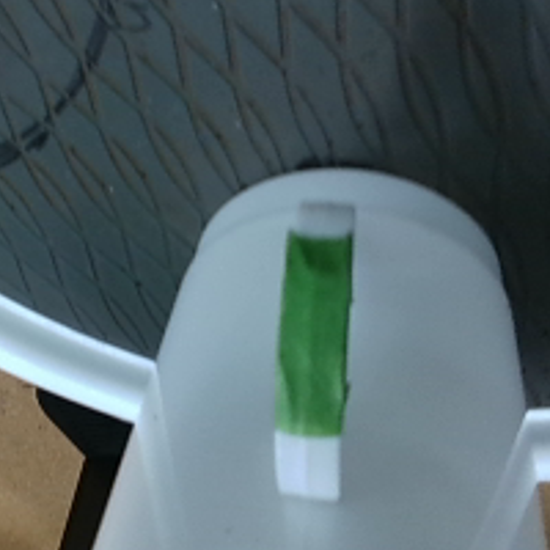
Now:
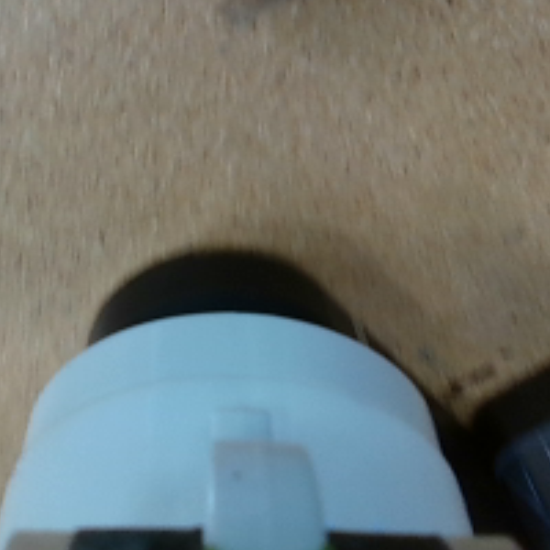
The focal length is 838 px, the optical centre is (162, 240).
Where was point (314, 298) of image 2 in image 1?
hidden
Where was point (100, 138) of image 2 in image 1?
hidden
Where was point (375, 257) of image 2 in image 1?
hidden
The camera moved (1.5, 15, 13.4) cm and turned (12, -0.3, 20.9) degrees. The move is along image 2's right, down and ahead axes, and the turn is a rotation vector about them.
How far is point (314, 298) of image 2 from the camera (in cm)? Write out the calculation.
Match in image 1: hidden, so can't triangulate
Depth by eye ≈ 35.2 cm
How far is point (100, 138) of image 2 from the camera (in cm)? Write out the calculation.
Match in image 1: hidden, so can't triangulate
Depth by eye ≈ 32.4 cm
